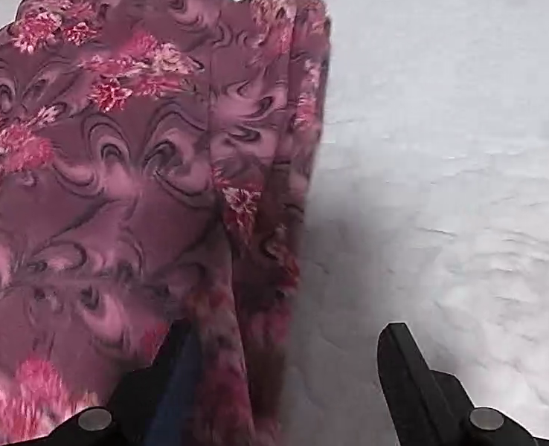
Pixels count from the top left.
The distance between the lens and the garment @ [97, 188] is 0.170 m.
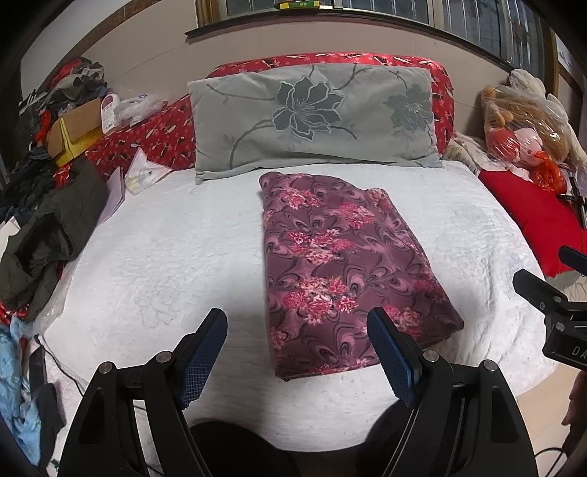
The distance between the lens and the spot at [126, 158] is 0.671 m.
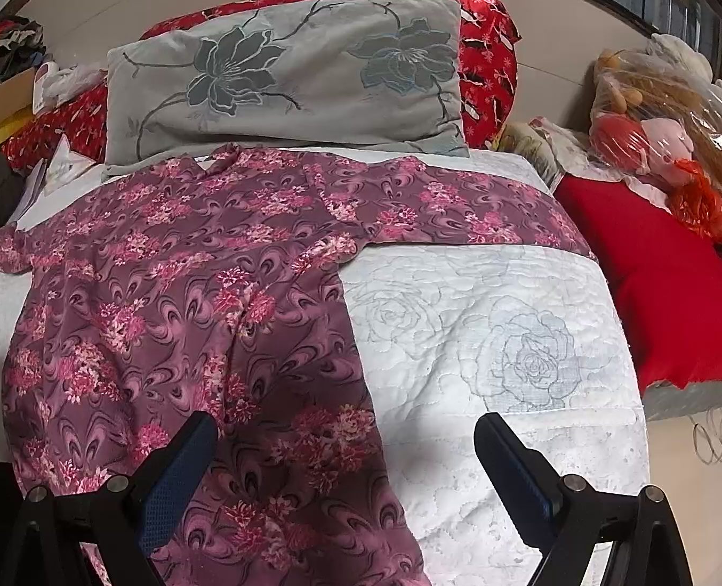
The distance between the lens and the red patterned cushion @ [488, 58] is 0.421 m.
